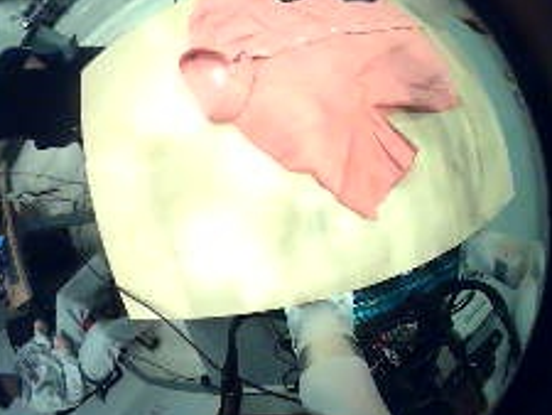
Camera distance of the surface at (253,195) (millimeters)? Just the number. 295
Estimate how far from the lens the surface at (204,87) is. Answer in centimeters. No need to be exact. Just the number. 28
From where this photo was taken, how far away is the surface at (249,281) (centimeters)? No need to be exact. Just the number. 30
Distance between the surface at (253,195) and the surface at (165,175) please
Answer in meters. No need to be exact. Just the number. 0.17
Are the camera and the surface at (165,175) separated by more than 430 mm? nope
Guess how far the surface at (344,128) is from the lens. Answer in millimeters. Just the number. 275
